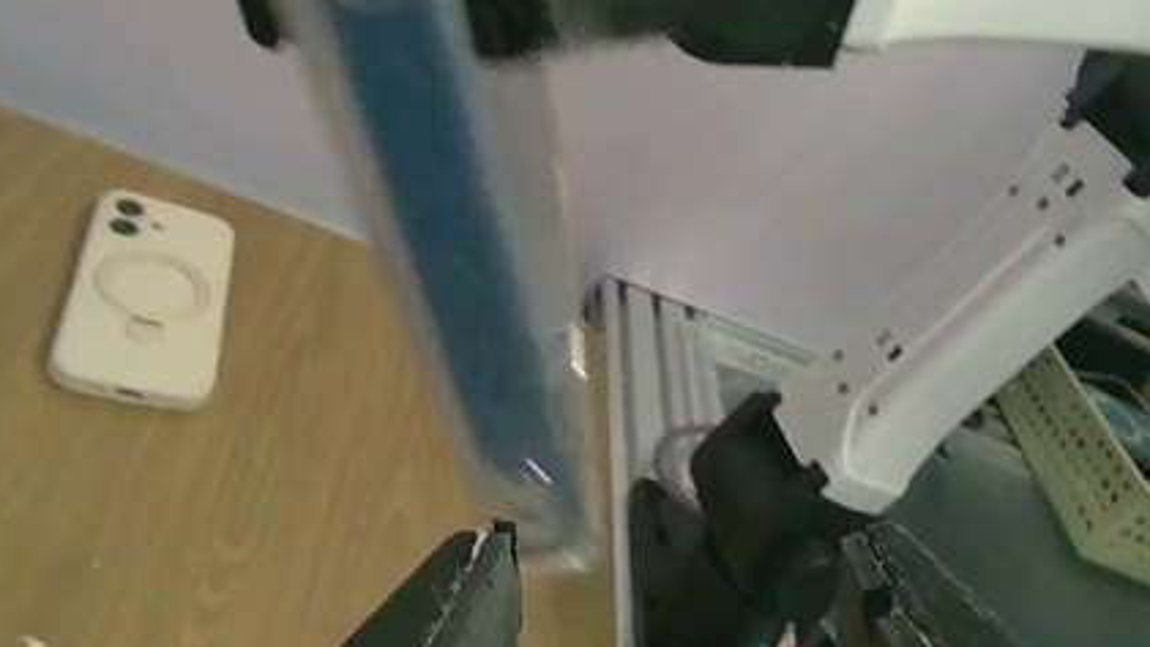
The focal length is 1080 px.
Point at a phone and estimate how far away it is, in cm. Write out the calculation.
Position in the image: (140, 326)
Edges: (71, 281), (223, 325)
Size in pixels = sqrt((223 - 71)^2 + (325 - 281)^2) = 158 px
Physical size ≈ 7.8 cm
Depth = focal length * physical size / size in pixels = 1080 * 7.8 / 158 = 53.3 cm
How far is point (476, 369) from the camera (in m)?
0.09
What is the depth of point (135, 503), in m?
0.48
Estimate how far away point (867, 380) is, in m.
0.48
